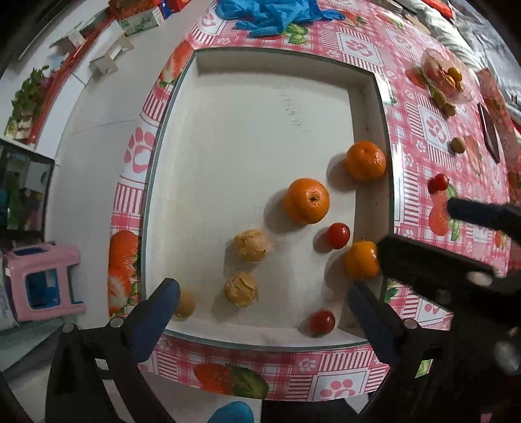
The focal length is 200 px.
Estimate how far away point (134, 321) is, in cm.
6.5
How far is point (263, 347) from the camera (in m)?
0.143
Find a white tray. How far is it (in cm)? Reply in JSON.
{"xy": [254, 121], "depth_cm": 18.2}
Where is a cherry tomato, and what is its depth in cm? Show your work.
Position in the image: (339, 234)
Edges: (338, 222), (338, 249)
Size in the image = 249 - 222 = 27 px
Actual size ≈ 2.3 cm
Depth = focal length × actual size / size in the image = 200 × 2.3 / 27 = 17.0 cm
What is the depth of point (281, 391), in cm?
16.6
